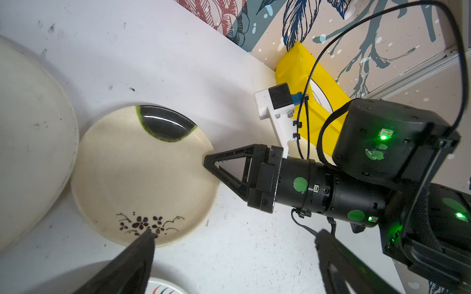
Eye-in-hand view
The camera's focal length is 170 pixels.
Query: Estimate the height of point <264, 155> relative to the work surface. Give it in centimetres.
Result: 8.7 cm
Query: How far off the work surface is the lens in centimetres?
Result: 20.7 cm
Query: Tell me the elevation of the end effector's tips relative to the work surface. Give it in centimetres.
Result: 12.1 cm
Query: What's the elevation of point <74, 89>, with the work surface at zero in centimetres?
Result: 0.0 cm
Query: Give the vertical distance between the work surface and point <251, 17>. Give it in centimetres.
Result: 6.4 cm
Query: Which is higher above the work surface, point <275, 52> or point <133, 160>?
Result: point <275, 52>
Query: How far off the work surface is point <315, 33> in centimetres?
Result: 13.8 cm
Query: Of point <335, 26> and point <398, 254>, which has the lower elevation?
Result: point <398, 254>
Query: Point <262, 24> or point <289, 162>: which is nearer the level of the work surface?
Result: point <262, 24>
